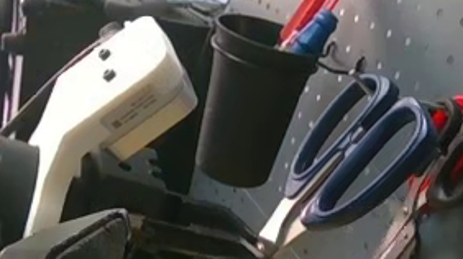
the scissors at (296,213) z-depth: 31 cm.
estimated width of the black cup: 7 cm.
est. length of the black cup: 13 cm.
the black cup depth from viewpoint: 46 cm.
